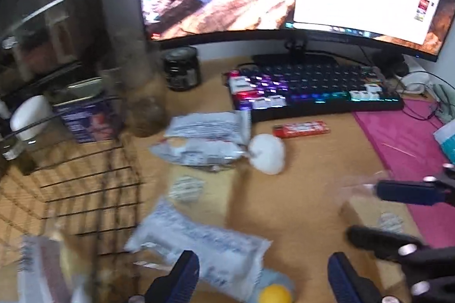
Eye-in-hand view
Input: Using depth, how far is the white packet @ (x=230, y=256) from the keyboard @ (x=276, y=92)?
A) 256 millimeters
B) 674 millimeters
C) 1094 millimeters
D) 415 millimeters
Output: A)
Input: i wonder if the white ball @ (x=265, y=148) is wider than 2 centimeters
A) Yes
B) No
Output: A)
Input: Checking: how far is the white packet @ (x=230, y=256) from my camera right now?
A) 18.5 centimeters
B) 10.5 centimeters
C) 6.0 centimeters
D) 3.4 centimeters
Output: A)
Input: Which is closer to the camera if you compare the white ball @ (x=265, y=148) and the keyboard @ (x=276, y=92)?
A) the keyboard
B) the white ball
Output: B)
